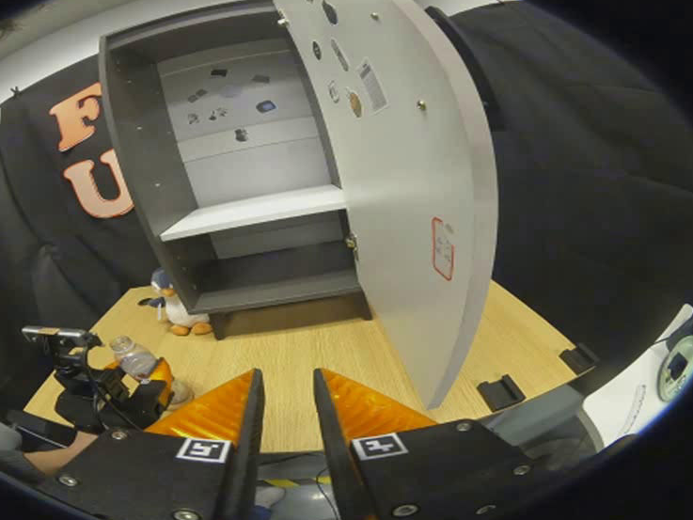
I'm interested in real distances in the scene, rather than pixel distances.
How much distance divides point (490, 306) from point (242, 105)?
898 mm

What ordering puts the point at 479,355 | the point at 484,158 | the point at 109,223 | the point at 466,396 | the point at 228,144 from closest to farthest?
the point at 484,158 → the point at 466,396 → the point at 479,355 → the point at 228,144 → the point at 109,223

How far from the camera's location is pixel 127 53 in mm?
377

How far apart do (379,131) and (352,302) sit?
1.997 feet

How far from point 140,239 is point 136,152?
0.639 m

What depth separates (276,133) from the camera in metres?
0.749

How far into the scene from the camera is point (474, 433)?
0.076 meters

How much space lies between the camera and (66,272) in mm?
852

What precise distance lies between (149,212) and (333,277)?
460 mm

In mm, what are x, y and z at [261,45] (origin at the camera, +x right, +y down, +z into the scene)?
(-190, -686, 612)

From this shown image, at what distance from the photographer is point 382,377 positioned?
544 mm

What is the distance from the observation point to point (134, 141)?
44.2 cm

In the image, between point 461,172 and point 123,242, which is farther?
point 123,242

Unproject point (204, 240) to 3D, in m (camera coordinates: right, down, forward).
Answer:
(-0.415, -0.067, 0.808)

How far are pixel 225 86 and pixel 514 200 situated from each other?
1.063m

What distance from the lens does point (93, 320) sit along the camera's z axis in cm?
96.6

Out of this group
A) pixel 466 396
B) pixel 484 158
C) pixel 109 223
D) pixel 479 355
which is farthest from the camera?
pixel 109 223

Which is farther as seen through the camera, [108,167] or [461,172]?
[108,167]

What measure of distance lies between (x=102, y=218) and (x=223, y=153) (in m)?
0.626

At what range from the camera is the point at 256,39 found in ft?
1.961

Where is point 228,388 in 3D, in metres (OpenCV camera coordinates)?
(-0.052, 0.069, 0.120)

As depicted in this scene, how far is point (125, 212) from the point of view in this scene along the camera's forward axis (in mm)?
875

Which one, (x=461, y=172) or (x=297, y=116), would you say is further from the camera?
(x=297, y=116)
